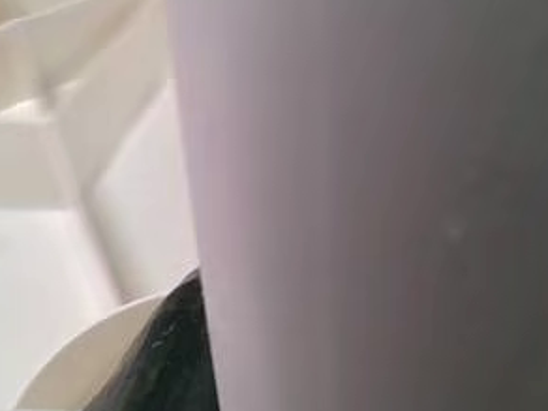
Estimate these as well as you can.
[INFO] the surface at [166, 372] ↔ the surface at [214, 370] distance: 6 mm
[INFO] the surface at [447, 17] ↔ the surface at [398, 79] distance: 5 mm
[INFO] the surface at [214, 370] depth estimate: 61 mm
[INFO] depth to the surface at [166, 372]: 65 mm
